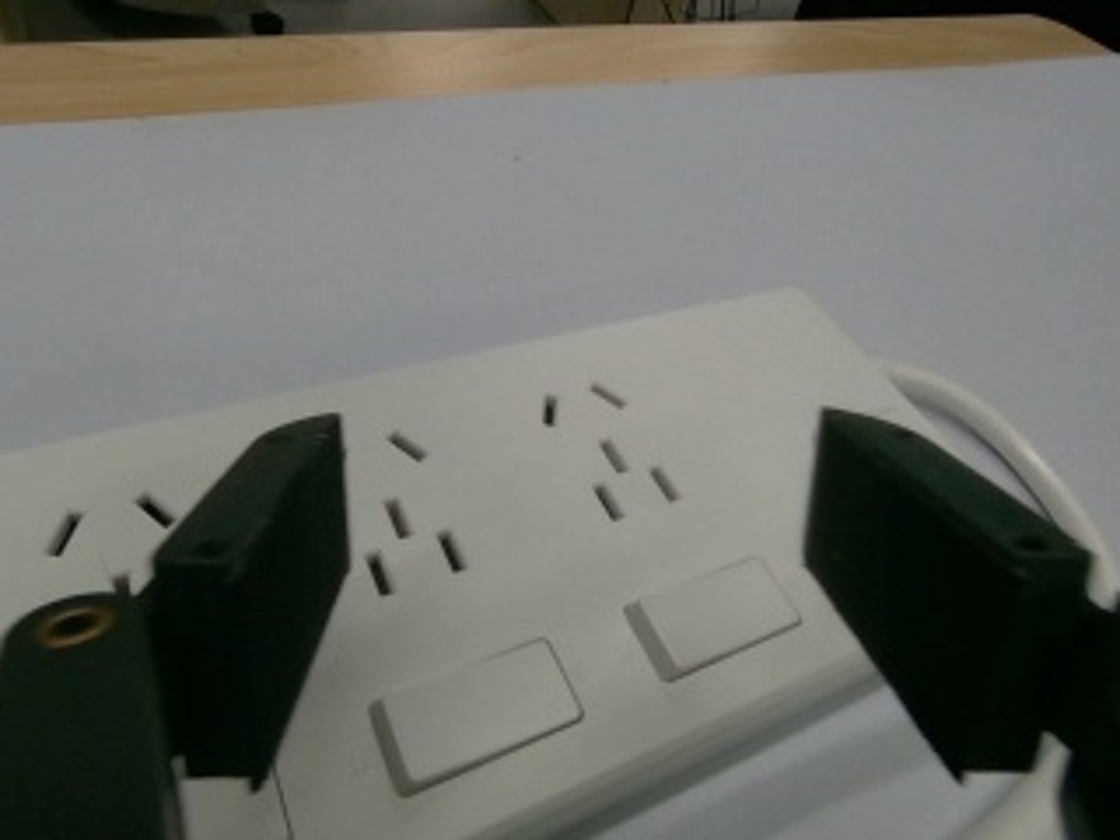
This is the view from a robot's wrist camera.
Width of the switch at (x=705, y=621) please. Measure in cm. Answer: 1.3 centimetres wide.
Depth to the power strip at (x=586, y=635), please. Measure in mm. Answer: Somewhere near 123 millimetres.
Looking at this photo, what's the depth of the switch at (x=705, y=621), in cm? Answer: Roughly 12.6 centimetres from the viewpoint.
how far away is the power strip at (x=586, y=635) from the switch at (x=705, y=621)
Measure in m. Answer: Close to 0.020 metres.
